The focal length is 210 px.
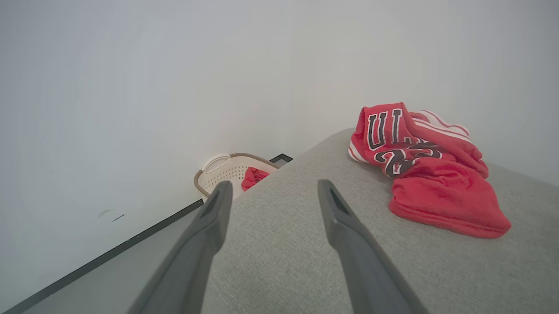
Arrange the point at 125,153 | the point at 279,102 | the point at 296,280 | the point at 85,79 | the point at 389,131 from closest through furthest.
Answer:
the point at 296,280
the point at 389,131
the point at 85,79
the point at 125,153
the point at 279,102

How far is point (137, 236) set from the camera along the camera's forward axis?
633 mm

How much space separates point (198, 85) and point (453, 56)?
678mm

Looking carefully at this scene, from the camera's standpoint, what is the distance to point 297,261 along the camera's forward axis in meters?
0.233

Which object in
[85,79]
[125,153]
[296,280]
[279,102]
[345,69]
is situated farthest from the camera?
[279,102]

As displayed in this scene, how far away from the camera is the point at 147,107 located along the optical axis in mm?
527

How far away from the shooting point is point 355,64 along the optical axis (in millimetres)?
706

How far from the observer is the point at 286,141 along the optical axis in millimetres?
1037

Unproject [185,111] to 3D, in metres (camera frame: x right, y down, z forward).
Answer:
(-0.265, -0.129, 0.608)

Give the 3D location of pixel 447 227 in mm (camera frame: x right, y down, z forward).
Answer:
(203, 86, 251)

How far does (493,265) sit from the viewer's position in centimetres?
21.3

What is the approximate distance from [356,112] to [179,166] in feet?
2.022

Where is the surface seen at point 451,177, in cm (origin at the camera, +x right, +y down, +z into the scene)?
(21.6, 2.5, 26.3)

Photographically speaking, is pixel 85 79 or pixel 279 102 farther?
pixel 279 102

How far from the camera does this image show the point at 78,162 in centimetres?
45.4

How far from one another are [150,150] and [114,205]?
171 millimetres

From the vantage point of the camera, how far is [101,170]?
1.630 feet

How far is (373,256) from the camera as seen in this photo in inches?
2.50

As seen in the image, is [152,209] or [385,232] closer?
[385,232]

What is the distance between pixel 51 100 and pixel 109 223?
332 millimetres

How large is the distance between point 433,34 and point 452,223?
533 mm

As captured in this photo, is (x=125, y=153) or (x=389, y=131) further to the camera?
(x=125, y=153)

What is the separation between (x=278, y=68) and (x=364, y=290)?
85.7 cm
